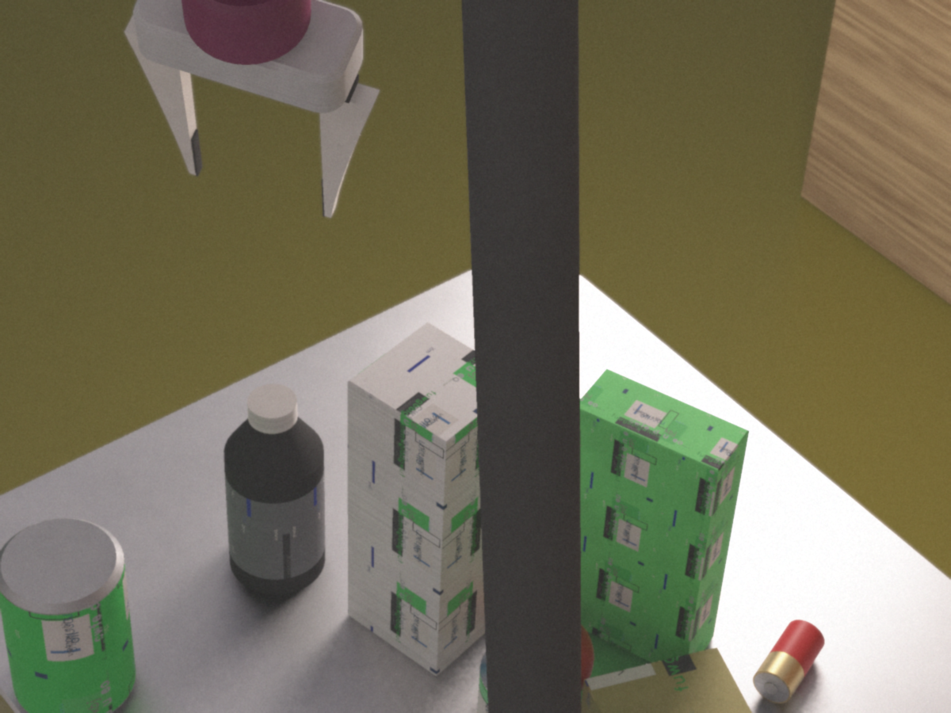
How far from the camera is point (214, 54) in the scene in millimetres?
968

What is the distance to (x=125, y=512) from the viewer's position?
142.9 cm

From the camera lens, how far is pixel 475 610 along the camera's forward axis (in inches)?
52.65

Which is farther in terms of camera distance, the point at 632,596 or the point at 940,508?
the point at 940,508

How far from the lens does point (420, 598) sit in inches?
51.29

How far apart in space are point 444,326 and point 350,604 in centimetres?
28.3

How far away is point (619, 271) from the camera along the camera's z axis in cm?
280.4

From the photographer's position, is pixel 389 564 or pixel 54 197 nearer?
pixel 389 564

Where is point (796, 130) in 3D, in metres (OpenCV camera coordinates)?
(0.451, -0.317, 3.044)

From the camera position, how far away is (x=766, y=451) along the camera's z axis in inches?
58.82

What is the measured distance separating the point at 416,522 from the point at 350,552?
0.272 feet

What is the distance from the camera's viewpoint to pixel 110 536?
4.155 feet

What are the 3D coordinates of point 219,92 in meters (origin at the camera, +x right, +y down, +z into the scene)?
(-0.360, -0.372, 3.057)

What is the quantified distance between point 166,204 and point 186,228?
58 millimetres

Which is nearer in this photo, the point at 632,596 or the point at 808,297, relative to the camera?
the point at 632,596

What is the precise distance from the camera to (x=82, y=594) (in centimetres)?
123.2

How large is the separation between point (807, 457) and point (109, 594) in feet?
4.779
